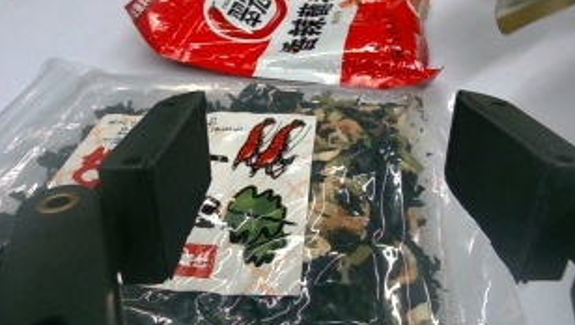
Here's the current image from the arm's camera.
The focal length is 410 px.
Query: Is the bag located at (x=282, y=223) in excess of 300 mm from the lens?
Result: Nope.
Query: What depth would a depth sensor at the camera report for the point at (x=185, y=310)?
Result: 149 mm.
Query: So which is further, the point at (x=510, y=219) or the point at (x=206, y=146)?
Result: The point at (x=206, y=146).
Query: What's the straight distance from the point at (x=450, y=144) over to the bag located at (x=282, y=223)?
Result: 80 mm.
